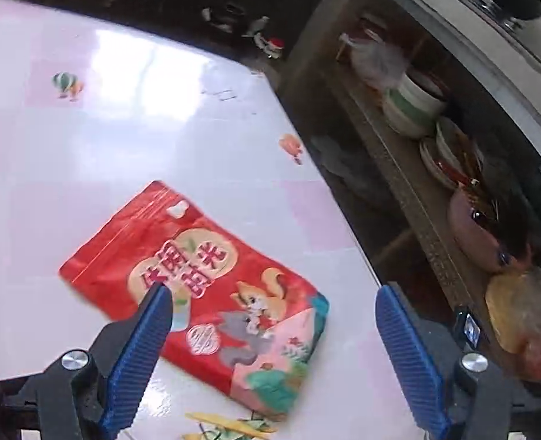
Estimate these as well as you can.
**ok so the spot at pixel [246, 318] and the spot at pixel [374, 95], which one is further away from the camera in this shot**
spot at pixel [374, 95]

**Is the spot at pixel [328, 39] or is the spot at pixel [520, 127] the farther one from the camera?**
spot at pixel [328, 39]

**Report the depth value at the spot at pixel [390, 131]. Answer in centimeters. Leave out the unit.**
94.9

